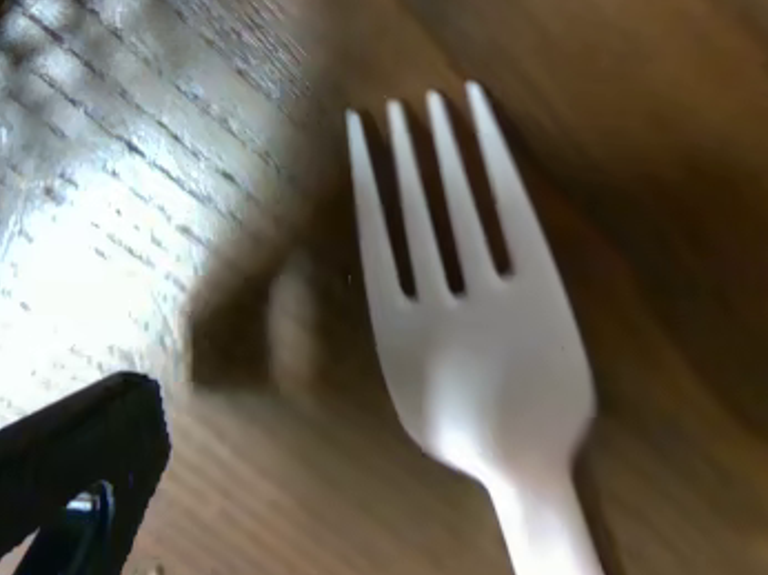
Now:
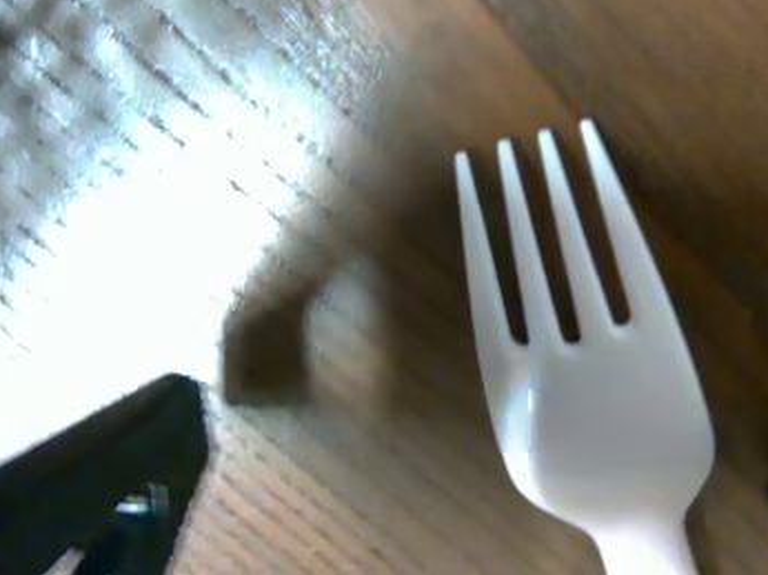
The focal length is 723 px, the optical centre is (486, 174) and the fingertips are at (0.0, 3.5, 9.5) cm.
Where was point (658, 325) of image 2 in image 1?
[538, 275]
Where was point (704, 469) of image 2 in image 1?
[584, 412]
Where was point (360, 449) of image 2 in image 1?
[300, 436]
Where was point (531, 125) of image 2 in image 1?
[422, 88]
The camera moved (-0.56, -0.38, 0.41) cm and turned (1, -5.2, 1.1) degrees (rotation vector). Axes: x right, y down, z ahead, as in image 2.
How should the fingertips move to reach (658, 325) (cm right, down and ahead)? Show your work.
Same point in image 1: (538, 275)
Lens distortion: small
Corrected for the turn = (538, 275) rotated by (-1, 5.2, -1.1) degrees = (607, 287)
Shift in x = 607 - 658 = -51 px
Pixels from centre = 607 - 486 = 121 px
Depth = (focal length * move right - pixels from centre * move ahead) / shift = (723 * (-0.56) - 121 * 0.41) / (-51) = (-404.88 - 49.61) / (-51) = -454.49 / (-51) = 8.9 cm
Right of the camera = (x - centre x) * depth / focal length = (658 - 486) * 8.9 / 723 = 2.1 cm
Down from the camera = (y - centre y) * depth / focal length = (325 - 174) * 8.9 / 723 = 1.9 cm
Offset = (right, down, depth) - fingertips = (2.1, 1.9, 8.9) - (0.0, 3.5, 9.5) = (2.1, -1.6, -0.6) cm
Would the fingertips close on that exact spot? maybe
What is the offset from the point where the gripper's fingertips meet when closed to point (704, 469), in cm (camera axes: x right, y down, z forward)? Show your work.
Same point in image 1: (584, 412)
Lens distortion: small
Corrected for the turn = (584, 412) rotated by (-1, 5.2, -1.1) degrees = (657, 428)
Shift in x = 657 - 704 = -47 px
Pixels from centre = 657 - 486 = 171 px
Depth = (focal length * move right - pixels from centre * move ahead) / shift = (723 * (-0.56) - 171 * 0.41) / (-47) = (-404.88 - 70.11) / (-47) = -474.99 / (-47) = 10.1 cm
Right of the camera = (x - centre x) * depth / focal length = (704 - 486) * 10.1 / 723 = 3.0 cm
Down from the camera = (y - centre y) * depth / focal length = (469 - 174) * 10.1 / 723 = 4.1 cm
Offset = (right, down, depth) - fingertips = (3.0, 4.1, 10.1) - (0.0, 3.5, 9.5) = (3.0, 0.6, 0.6) cm
Would the fingertips close on that exact spot? maybe
